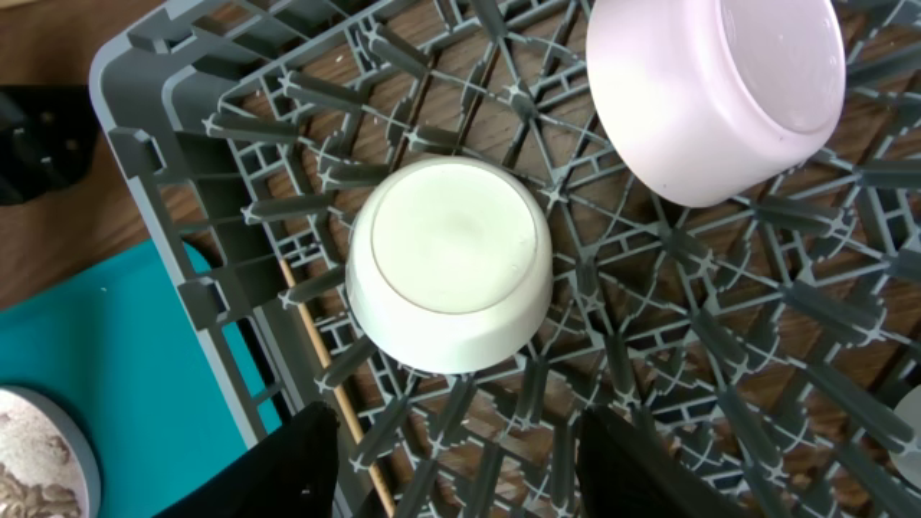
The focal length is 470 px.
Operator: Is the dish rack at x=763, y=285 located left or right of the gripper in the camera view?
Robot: right
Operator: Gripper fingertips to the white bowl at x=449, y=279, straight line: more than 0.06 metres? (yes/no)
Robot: yes
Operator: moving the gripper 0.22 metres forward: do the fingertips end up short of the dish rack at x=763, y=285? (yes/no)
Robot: no
